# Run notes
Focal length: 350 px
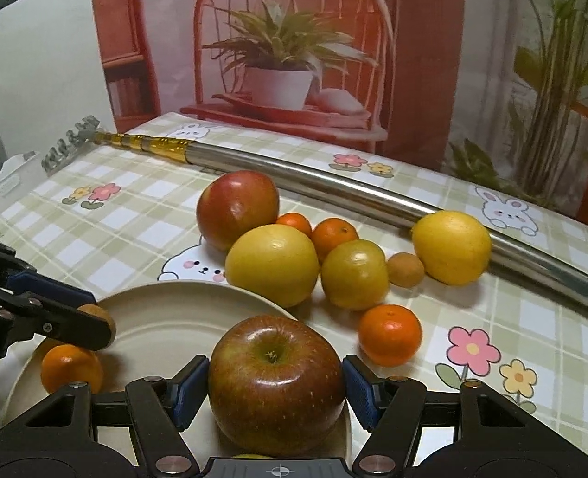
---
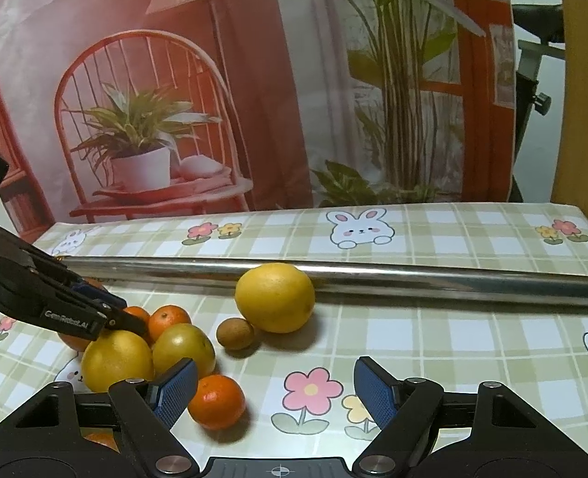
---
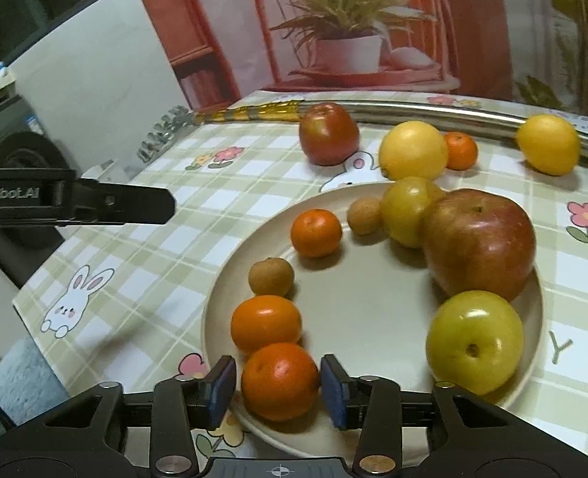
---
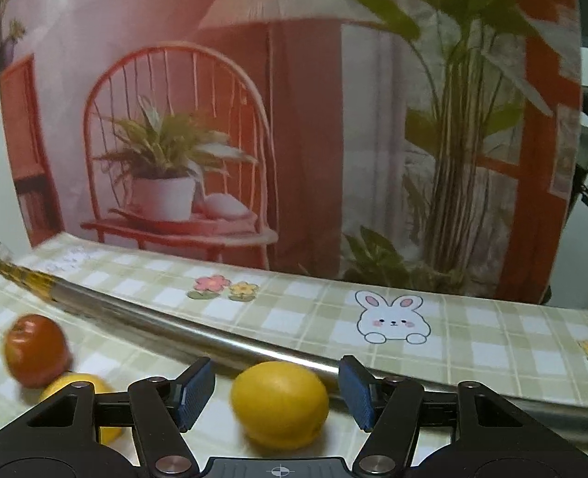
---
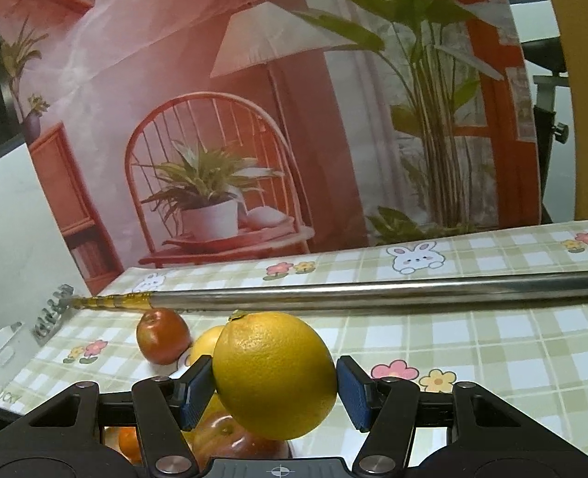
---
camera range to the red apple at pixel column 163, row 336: 348 millimetres
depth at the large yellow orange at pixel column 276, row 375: 107 millimetres
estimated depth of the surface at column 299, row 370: 109 millimetres
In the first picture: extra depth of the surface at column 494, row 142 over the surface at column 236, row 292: 308 millimetres
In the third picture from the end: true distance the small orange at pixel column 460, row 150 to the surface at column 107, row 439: 312 millimetres
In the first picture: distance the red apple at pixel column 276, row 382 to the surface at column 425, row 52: 565 millimetres
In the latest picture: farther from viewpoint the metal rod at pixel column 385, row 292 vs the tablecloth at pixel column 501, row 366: the metal rod
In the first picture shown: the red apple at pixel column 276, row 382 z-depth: 112 millimetres
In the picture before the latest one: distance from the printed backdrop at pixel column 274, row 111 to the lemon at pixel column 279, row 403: 447 millimetres
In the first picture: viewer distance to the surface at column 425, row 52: 484 millimetres
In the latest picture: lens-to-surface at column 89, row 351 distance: 426 millimetres
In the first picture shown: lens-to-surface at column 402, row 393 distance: 85 millimetres
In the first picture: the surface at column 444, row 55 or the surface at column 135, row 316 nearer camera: the surface at column 135, row 316
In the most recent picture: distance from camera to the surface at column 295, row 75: 607 millimetres
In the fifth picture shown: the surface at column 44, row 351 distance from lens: 457 millimetres
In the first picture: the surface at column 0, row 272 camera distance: 146 millimetres
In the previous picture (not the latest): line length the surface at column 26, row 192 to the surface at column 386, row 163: 850 millimetres
